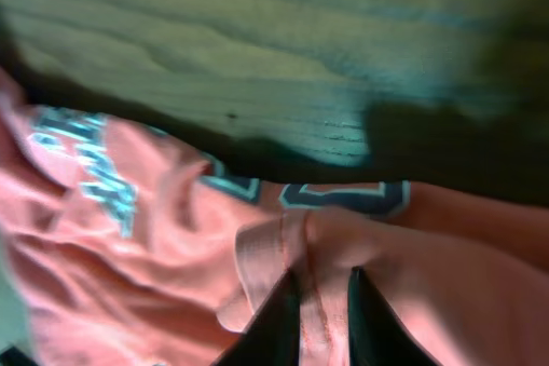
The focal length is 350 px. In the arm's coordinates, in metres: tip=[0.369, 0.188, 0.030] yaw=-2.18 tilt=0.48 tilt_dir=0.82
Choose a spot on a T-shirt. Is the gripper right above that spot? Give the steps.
T-shirt: at (153, 242)
Where the gripper would land: (322, 297)
Error right in the image ~ -0.101 m
Error up in the image ~ -0.024 m (measured in the arm's xy plane; from this camera angle, the point appears above the landing spot)
Image right, in the arm's axes = (cos(yaw), sin(yaw)) = (cos(-2.18), sin(-2.18)) = (-0.572, -0.820)
Image up, in the arm's axes = (-sin(yaw), cos(yaw)) = (0.820, -0.572)
Move = error right * image right + error up * image up = -0.101 * (-0.572, -0.820) + (-0.024) * (0.820, -0.572) = (0.038, 0.097) m
Target = tip + move = (0.369, 0.188) + (0.038, 0.097) = (0.407, 0.285) m
Distance to move = sqrt(0.038**2 + 0.097**2) = 0.104 m
Lined up (within 0.02 m)? 0.104 >= 0.02, so no
